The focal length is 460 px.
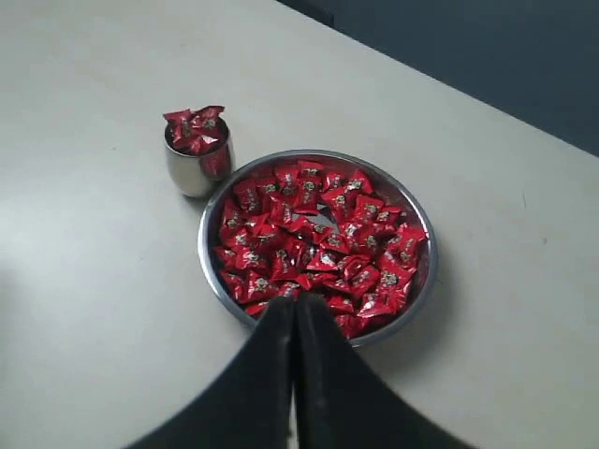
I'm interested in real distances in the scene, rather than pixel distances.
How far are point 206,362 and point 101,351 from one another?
92 mm

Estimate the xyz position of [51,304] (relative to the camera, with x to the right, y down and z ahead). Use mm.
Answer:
(-228, 92, 430)

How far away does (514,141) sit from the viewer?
610mm

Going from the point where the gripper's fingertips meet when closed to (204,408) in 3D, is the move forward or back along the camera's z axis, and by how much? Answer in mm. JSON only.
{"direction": "back", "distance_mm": 52}

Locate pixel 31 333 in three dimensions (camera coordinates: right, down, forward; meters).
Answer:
(-0.237, 0.114, 0.413)

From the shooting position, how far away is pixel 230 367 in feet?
0.268

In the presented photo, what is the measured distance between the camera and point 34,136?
0.552 m

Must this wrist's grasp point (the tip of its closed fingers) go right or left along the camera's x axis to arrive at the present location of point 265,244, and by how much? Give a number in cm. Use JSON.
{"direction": "left", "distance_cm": 3.2}

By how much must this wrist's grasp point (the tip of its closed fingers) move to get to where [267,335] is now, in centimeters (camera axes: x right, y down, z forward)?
(-0.6, -0.6, -2.7)

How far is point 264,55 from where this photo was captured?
0.680m

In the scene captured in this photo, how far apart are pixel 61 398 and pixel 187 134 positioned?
10.17 inches

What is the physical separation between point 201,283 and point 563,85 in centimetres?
69.9

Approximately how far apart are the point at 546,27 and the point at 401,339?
601 millimetres

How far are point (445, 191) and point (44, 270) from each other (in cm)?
44.0

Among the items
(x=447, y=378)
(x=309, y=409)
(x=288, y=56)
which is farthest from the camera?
(x=288, y=56)

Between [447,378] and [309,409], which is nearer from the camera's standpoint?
[309,409]

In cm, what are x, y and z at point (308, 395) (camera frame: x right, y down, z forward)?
(0.2, 3.3, 7.9)

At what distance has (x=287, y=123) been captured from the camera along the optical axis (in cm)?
59.9

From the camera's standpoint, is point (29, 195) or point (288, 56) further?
point (288, 56)

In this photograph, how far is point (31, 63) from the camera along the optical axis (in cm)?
62.9

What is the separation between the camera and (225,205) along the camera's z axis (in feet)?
1.577

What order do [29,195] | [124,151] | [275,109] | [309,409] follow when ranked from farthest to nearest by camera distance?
[275,109]
[124,151]
[29,195]
[309,409]

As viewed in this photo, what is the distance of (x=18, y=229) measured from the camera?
475mm

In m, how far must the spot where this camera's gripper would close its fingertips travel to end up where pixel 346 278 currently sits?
0.326

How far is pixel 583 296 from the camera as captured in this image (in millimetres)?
477

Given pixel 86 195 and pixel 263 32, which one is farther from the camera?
pixel 263 32

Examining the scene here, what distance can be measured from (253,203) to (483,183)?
0.927ft
